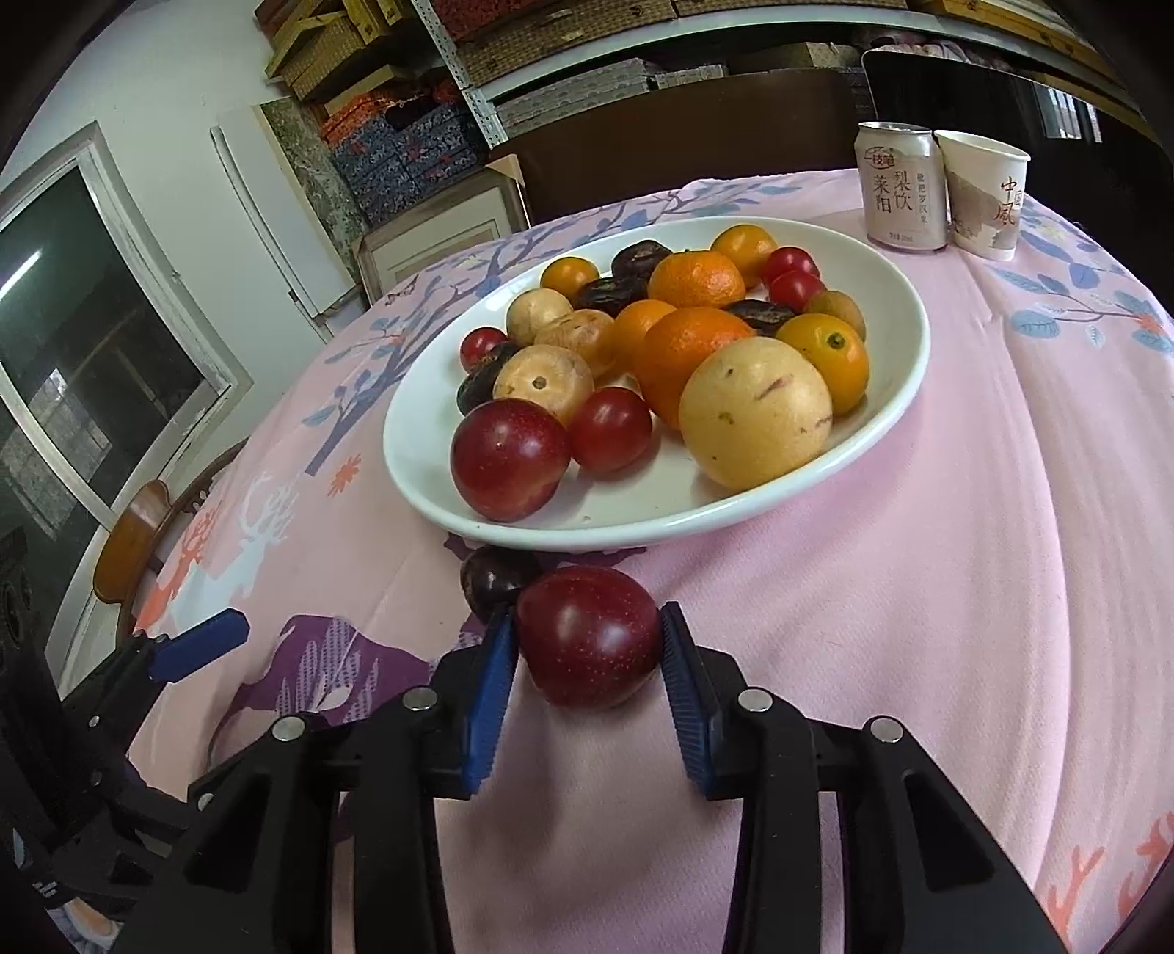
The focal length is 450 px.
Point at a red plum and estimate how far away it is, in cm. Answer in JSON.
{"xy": [588, 650], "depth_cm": 10.0}
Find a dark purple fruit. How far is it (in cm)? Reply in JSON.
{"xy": [489, 580], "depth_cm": 13.3}
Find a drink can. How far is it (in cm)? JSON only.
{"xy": [899, 188], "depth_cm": 18.3}
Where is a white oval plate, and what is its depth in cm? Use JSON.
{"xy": [412, 470], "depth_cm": 17.4}
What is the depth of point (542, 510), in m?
0.16
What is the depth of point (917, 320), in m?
0.13
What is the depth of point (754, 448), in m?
0.11
